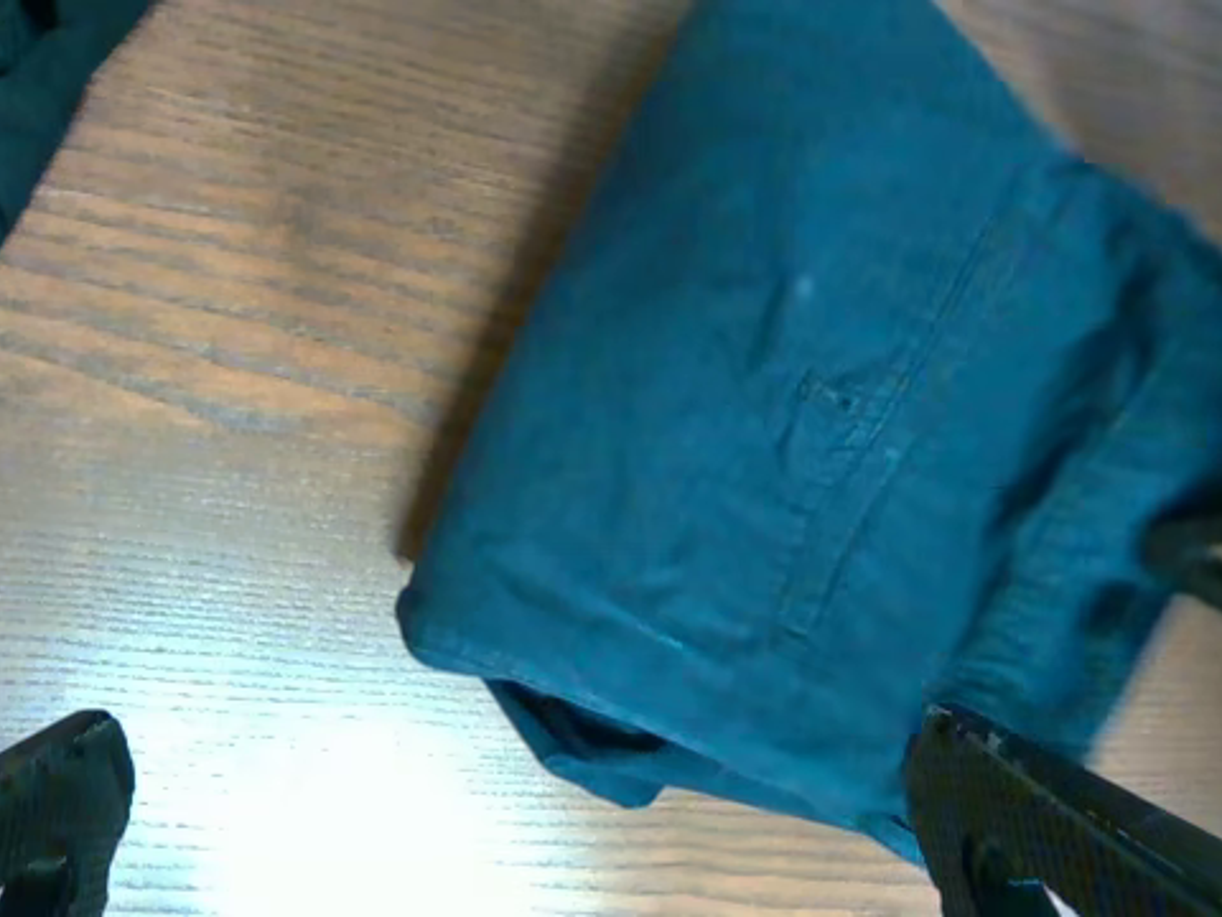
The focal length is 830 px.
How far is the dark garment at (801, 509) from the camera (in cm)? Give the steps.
Real size ≈ 28.2 cm
Edge pixels: (608, 796), (1051, 142)
Size in the image = sqrt((1051 - 608)^2 + (796 - 142)^2) = 790 px
Distance = focal length * real size / size in the image = 830 * 28.2 / 790 = 29.6 cm
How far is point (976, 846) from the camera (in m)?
0.080
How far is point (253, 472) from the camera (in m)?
0.279
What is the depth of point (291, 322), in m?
0.280
